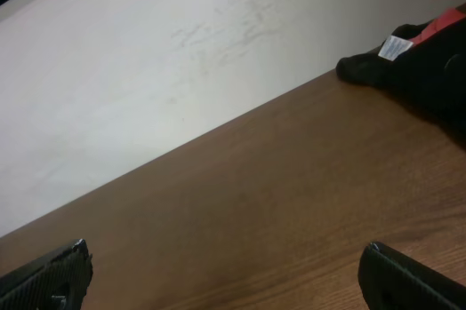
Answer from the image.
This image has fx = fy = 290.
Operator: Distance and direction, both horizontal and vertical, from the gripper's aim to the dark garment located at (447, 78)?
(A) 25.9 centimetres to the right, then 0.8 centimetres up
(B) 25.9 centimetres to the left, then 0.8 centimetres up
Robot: A
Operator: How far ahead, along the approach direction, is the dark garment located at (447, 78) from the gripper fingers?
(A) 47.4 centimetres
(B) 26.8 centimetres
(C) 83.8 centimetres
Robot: B
